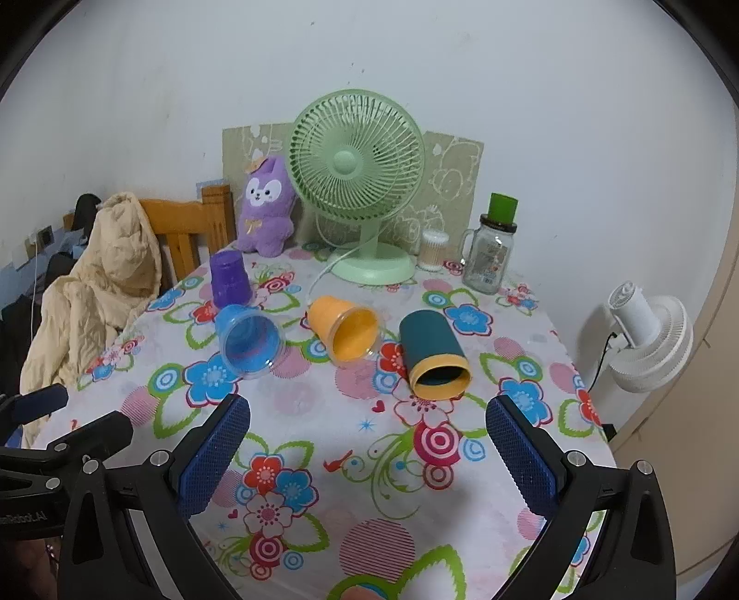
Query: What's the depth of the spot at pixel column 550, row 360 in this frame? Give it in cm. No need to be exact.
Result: About 37 centimetres from the camera.
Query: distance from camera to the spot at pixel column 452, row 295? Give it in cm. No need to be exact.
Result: I'd say 50 centimetres.
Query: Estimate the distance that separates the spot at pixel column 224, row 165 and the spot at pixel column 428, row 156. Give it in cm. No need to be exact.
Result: Roughly 49 centimetres in a straight line.
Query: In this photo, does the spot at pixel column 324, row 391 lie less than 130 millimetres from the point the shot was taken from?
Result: Nope.
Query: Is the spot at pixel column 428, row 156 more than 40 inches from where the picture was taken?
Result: Nope.
